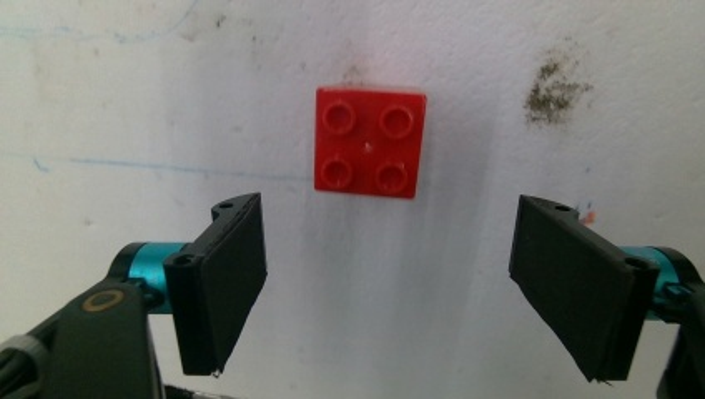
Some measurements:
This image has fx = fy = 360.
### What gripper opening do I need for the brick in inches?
1.3

